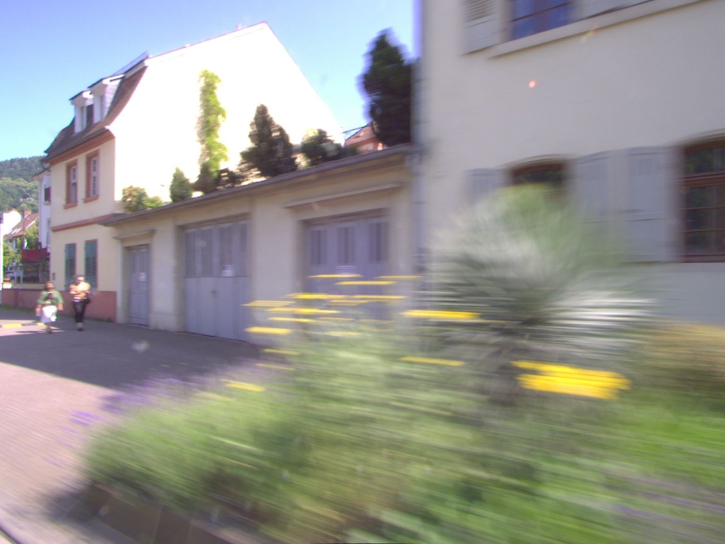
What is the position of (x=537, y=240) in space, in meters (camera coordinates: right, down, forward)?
(1.04, -0.18, 2.65)

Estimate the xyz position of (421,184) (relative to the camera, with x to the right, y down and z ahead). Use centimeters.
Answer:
(99, -140, 746)

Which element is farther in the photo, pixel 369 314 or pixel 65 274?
pixel 65 274

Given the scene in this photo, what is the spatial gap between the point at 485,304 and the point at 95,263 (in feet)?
63.9

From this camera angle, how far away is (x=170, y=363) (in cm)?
833

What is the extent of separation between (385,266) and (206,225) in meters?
6.81

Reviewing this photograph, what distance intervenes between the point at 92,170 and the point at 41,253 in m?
18.2

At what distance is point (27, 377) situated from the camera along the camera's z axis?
6.86 meters

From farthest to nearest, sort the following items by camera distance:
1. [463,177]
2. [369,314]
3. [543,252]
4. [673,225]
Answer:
[369,314]
[463,177]
[673,225]
[543,252]

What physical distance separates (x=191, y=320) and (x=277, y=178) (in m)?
5.24

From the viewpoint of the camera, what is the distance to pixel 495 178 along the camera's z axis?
687 cm

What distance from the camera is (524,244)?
103 inches

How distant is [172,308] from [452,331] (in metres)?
12.9

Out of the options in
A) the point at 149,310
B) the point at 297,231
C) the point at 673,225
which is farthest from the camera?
the point at 149,310

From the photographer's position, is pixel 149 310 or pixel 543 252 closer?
pixel 543 252

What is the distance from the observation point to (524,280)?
2520 mm

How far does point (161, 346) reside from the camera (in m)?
10.5

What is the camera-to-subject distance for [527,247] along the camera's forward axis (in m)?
2.63

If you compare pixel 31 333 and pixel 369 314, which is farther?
pixel 31 333

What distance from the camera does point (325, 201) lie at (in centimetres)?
918

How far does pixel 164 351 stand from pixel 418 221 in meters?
6.21

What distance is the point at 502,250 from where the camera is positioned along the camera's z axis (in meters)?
2.58

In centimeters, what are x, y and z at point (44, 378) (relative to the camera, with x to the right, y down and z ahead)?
(-485, 157, 678)
